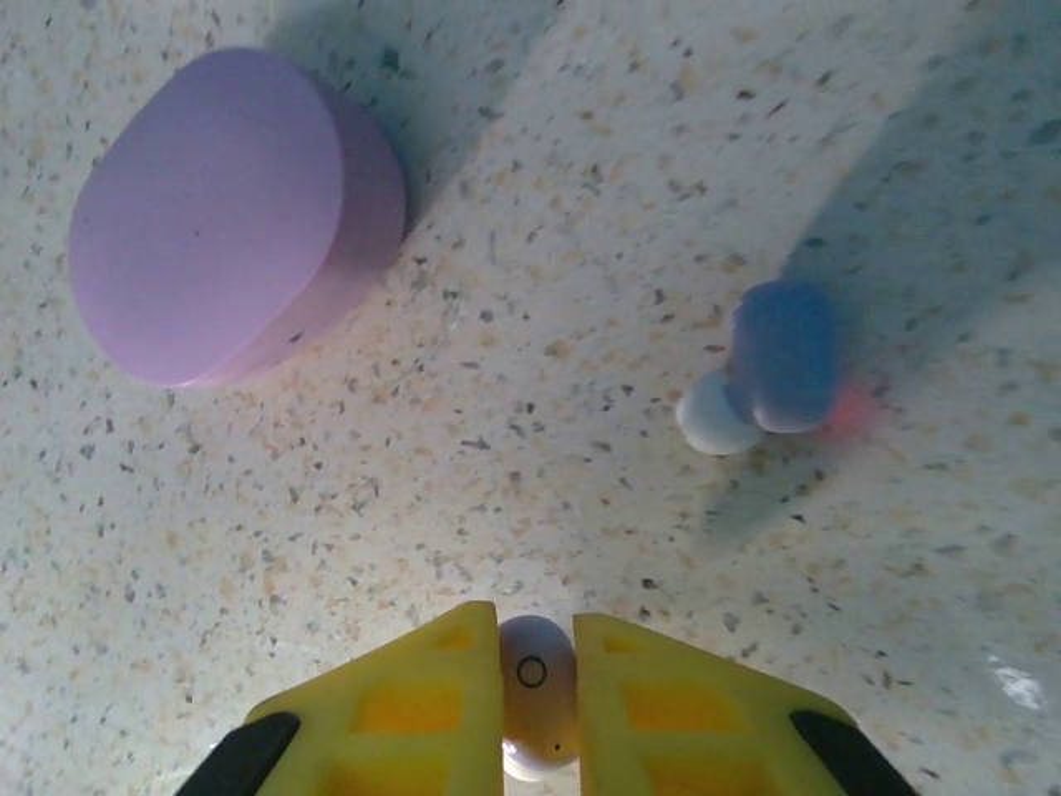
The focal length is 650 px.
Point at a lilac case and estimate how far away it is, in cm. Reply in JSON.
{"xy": [237, 223], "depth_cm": 9.4}
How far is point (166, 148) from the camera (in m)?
0.10
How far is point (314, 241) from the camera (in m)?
0.09
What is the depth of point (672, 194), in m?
0.10
